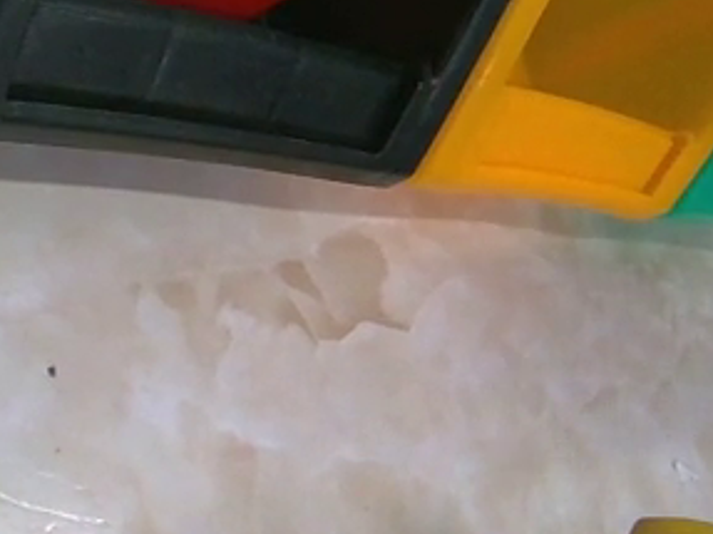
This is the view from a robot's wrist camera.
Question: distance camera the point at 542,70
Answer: It's roughly 13.3in from the lens.

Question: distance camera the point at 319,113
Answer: It's roughly 7.9in from the lens.

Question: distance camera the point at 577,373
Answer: It's roughly 12.5in from the lens.

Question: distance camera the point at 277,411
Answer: It's roughly 8.8in from the lens.

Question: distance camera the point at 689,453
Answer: It's roughly 14.0in from the lens.

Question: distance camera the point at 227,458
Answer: It's roughly 8.2in from the lens.

